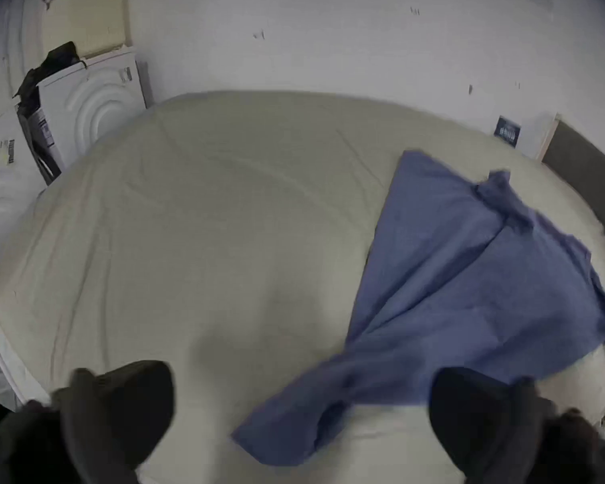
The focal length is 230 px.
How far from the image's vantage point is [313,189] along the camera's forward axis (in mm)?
295

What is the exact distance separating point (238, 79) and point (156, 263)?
40.95 inches

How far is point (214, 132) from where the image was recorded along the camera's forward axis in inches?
17.82

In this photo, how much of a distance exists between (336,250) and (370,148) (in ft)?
0.908

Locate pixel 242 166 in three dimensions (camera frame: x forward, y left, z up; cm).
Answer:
(33.6, 9.3, 11.9)

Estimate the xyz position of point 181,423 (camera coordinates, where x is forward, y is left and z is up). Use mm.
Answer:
(112, 89, -128)

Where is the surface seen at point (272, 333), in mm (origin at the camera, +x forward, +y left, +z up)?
(167, 24, -71)

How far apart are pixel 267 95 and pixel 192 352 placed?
90.3 cm

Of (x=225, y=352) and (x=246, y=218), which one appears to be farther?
(x=246, y=218)

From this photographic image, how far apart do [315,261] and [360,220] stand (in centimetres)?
8.1

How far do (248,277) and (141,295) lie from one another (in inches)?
4.36

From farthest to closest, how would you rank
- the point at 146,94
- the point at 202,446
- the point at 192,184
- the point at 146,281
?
the point at 146,94 > the point at 192,184 > the point at 146,281 > the point at 202,446

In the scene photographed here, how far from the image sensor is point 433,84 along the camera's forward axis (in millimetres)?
760

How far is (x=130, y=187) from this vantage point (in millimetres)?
307

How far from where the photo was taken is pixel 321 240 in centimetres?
23.4

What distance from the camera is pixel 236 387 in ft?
0.448

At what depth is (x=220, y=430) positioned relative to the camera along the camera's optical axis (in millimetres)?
114

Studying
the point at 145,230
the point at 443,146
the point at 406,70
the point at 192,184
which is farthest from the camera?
the point at 406,70

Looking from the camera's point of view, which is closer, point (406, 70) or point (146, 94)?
point (406, 70)

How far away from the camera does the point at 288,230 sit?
0.797 ft

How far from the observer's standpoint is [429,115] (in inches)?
30.49

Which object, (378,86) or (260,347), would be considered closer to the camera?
(260,347)

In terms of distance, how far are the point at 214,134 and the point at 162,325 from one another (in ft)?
1.386
